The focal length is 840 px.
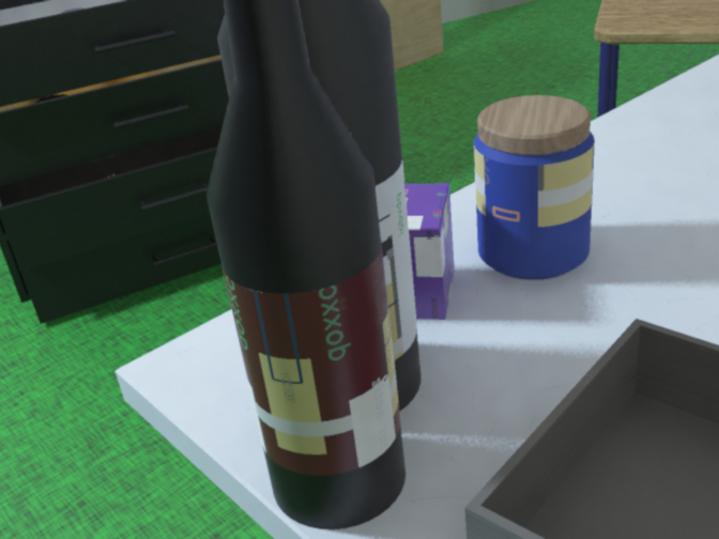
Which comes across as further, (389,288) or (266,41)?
(389,288)

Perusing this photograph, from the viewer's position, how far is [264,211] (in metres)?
0.352

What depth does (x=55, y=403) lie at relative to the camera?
1685 millimetres

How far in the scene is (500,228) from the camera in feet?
2.014

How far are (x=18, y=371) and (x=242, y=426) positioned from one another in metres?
1.423

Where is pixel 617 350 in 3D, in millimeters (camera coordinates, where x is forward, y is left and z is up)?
(465, -144, -45)

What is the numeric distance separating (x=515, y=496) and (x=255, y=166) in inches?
8.01

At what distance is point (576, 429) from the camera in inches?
17.67

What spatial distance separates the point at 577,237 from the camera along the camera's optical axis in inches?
24.19

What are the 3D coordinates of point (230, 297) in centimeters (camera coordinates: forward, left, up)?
(39.7, 6.0, -1.3)

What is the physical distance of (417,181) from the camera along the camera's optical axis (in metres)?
2.370

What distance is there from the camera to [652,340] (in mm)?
482

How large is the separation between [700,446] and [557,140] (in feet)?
0.727

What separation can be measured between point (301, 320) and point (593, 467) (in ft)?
0.641

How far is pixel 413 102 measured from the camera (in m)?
2.905

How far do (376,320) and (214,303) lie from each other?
1577 mm

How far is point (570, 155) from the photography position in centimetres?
57.8

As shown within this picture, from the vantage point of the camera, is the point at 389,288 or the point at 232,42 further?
the point at 389,288

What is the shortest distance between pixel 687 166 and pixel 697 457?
1.255 ft

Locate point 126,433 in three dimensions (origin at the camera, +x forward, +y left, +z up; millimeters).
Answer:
(1585, 432, -305)
